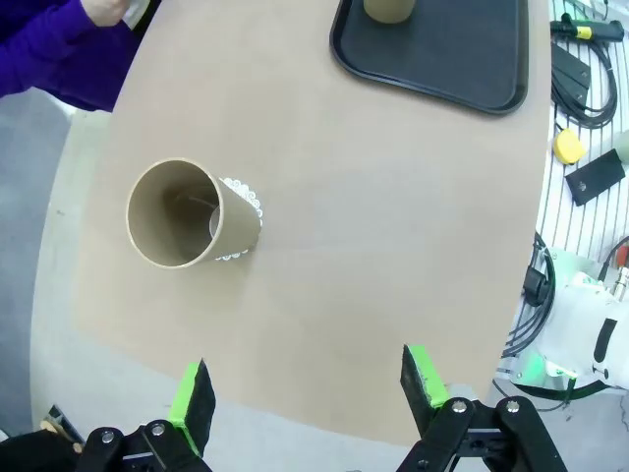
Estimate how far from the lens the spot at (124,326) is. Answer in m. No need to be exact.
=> About 0.42 m.
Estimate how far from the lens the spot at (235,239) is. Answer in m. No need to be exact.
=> About 0.33 m.
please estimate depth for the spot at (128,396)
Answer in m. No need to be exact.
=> About 1.32 m.
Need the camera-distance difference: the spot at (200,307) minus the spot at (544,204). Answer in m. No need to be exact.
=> About -0.11 m.
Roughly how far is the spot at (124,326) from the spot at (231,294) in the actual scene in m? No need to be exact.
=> About 0.16 m.
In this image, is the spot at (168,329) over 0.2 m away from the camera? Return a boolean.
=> True
